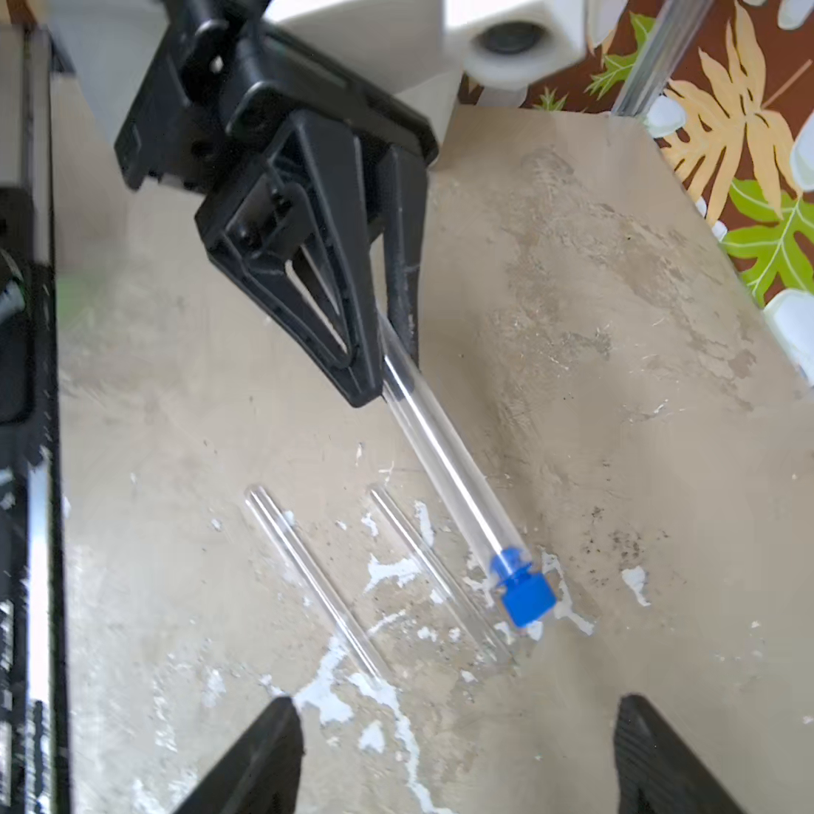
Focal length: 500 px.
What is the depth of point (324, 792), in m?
0.286
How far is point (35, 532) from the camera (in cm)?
30.2
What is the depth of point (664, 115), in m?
0.729
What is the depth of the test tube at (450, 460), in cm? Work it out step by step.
Actual size ≈ 9.5 cm
Opposite edges: (381, 339), (540, 619)
Apparent size = sqrt((540 - 381)^2 + (619 - 339)^2) = 322 px
Distance = focal length * actual size / apparent size = 500 * 9.5 / 322 = 14.8 cm
